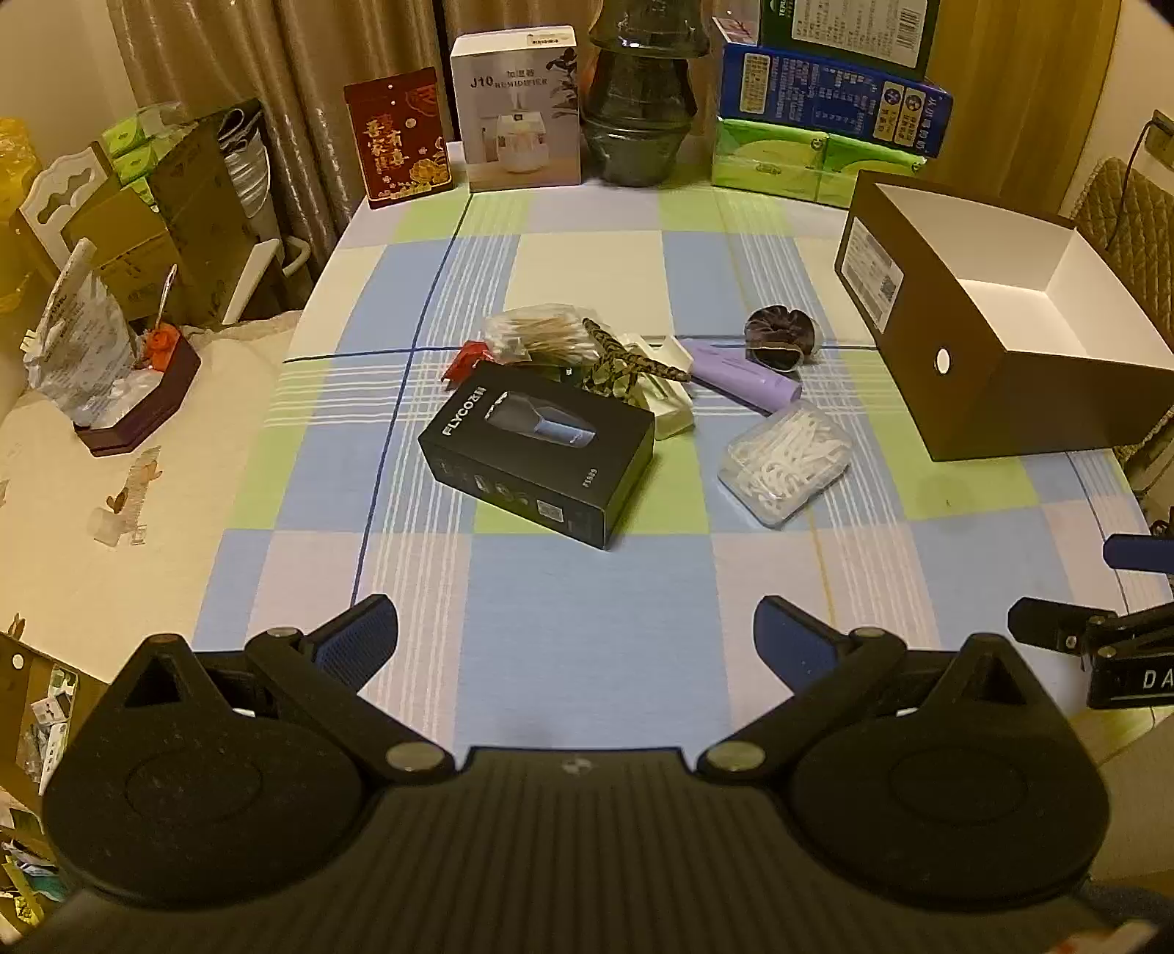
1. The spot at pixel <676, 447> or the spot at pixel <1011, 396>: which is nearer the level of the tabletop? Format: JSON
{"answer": "spot at pixel <676, 447>"}
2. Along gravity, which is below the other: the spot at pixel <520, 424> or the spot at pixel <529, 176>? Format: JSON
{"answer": "spot at pixel <529, 176>"}
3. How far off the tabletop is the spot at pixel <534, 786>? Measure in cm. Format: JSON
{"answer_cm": 23.0}
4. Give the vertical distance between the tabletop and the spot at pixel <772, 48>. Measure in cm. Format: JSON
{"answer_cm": 19.1}
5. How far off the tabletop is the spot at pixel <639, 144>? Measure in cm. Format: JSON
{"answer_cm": 6.6}
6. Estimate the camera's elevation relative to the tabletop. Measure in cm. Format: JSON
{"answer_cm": 29.6}
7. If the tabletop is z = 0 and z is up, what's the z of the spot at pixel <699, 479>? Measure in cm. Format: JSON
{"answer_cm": 0.0}
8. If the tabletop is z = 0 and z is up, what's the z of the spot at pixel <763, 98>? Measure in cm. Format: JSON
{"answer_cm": 12.8}
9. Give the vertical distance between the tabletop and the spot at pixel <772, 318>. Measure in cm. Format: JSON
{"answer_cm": 2.6}
